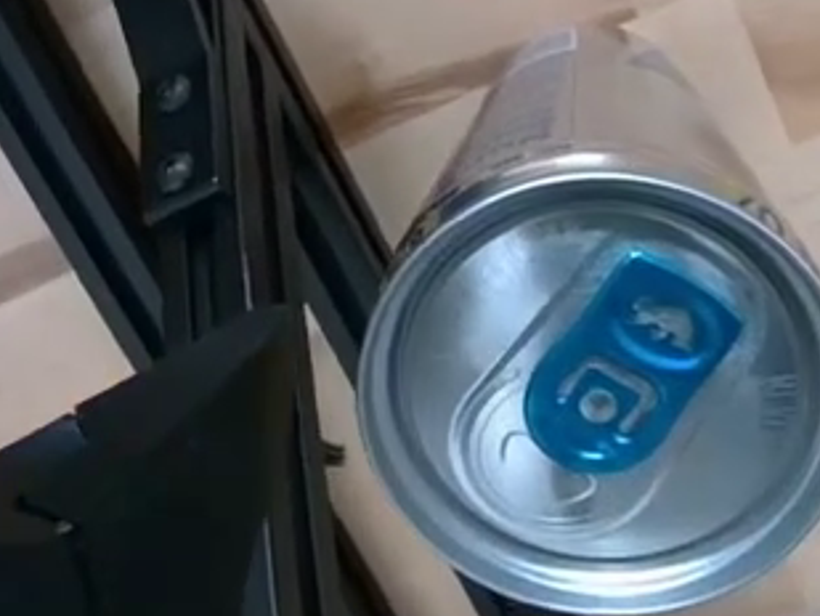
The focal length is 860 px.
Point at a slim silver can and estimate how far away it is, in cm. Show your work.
Pixel: (638, 242)
Edges: (387, 489), (779, 215)
Span in the image = √((779 - 387)² + (489 - 215)²) = 478 px
Actual span ≈ 5.3 cm
Depth = focal length × actual span / span in the image = 860 × 5.3 / 478 = 9.5 cm
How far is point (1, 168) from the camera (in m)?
0.233
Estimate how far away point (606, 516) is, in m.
0.094
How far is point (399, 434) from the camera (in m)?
0.097
